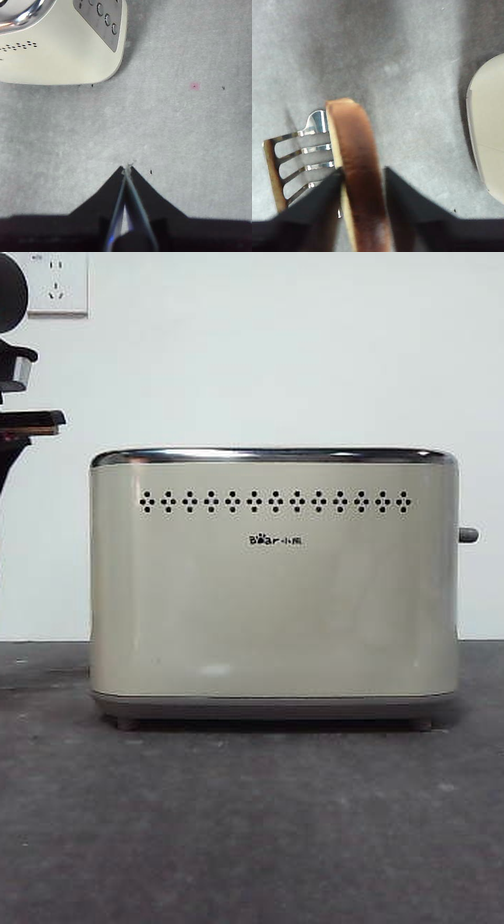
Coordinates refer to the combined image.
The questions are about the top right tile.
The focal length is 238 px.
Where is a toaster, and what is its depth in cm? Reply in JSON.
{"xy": [501, 142], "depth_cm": 19.1}
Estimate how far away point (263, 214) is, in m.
0.267
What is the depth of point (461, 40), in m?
0.250
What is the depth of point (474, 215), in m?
0.262
